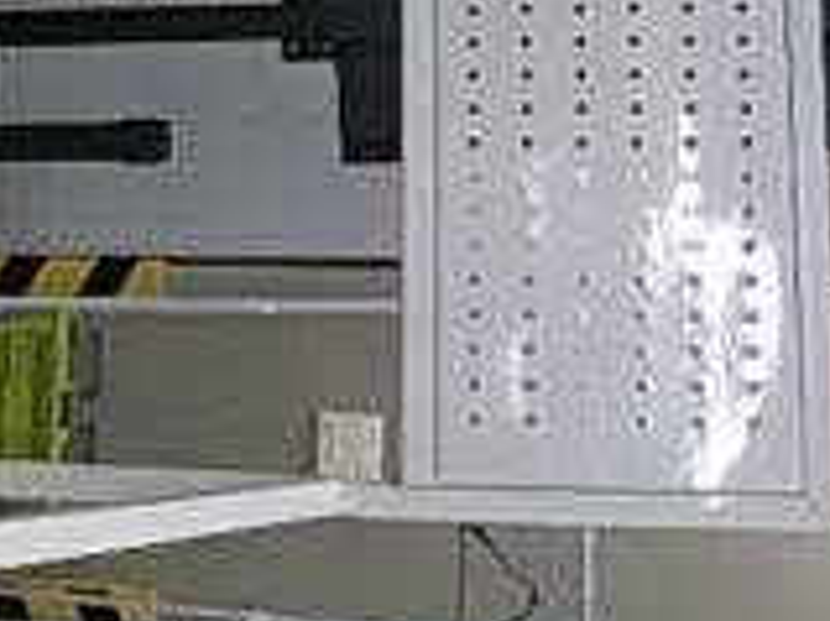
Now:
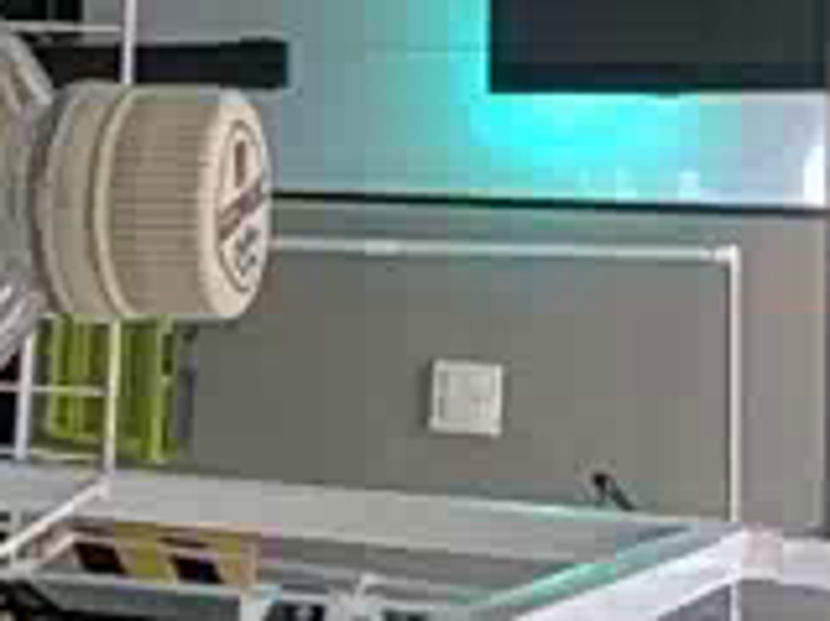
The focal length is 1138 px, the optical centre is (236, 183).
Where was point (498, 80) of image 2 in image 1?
[349, 153]
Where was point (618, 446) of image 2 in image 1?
hidden
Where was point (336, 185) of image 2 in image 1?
[228, 250]
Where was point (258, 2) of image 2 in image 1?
[141, 84]
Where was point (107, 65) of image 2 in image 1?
[4, 143]
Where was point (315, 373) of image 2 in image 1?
[211, 426]
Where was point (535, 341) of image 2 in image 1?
hidden
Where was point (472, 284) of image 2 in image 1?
[353, 339]
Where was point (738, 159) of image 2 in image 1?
hidden
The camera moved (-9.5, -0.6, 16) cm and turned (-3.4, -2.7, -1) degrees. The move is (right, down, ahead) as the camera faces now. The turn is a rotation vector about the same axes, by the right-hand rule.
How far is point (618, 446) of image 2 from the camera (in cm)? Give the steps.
Same point in image 1: hidden, so can't triangulate
Estimated depth ≈ 190.1 cm
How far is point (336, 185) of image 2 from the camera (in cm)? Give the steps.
Same point in image 1: (228, 250)
Lens distortion: small
Corrected for the turn = (228, 250) rotated by (3.4, 2.7, 1) degrees = (281, 183)
Disparity in x = 281 - 336 = -55 px
Pixels from centre = 281 - 236 = 45 px
Depth = (focal length · move right - pixels from centre · move ahead) / disparity = (1138 · (-9.5) - 45 · 16) / (-55) = (-10811 - 720) / (-55) = -11531 / (-55) = 209.7 cm
